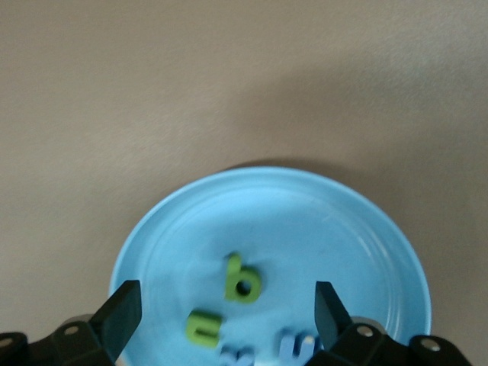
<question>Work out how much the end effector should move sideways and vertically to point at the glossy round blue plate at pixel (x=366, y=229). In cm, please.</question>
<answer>8.4 cm right and 3.4 cm up in the gripper frame.</answer>
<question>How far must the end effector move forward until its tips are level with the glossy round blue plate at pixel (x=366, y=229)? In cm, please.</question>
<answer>Estimated 2.1 cm.</answer>
